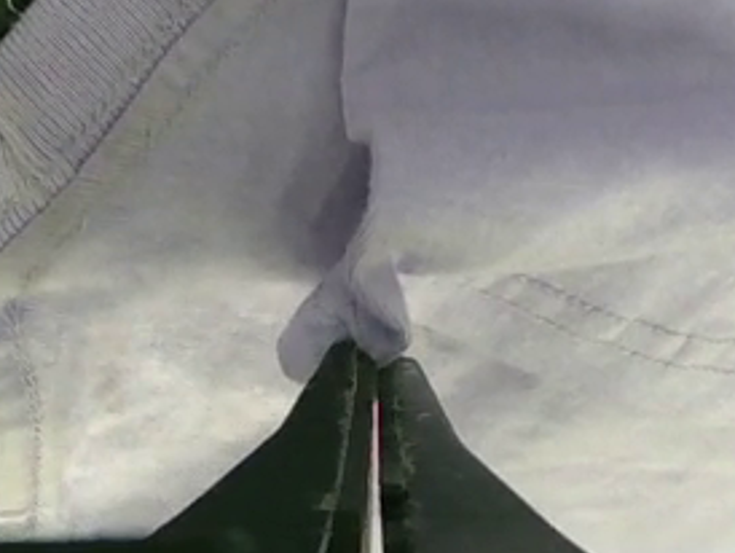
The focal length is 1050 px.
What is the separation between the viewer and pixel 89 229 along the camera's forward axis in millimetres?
145

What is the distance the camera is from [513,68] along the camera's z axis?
14.8 centimetres

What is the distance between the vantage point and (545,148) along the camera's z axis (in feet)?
0.489

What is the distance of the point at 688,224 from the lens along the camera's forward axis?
0.526 ft

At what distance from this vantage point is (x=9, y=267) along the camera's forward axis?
142mm

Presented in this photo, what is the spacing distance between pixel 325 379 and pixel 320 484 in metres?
0.035

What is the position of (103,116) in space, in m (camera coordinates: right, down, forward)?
(-0.034, -0.021, 0.135)

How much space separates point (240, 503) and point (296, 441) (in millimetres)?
17

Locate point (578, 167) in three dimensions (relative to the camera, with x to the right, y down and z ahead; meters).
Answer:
(0.030, -0.016, 0.150)

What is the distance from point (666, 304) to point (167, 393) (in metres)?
0.090

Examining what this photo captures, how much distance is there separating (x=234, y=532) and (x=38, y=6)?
76 millimetres

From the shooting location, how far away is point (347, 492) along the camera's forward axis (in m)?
0.093

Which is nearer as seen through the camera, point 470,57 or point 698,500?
point 470,57

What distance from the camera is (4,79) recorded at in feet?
0.425

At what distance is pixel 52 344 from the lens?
0.509 feet

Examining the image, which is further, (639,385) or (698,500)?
(698,500)

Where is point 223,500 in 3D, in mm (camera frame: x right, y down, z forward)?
(-12, 19, 90)

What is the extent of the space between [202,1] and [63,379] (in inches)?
2.48

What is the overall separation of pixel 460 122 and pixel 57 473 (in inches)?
3.47

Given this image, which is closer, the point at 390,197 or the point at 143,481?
the point at 390,197

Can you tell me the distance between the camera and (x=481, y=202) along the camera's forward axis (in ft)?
0.488

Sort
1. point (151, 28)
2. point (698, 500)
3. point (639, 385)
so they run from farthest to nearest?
point (698, 500), point (639, 385), point (151, 28)

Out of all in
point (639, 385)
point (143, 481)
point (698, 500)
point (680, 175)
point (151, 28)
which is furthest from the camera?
point (698, 500)
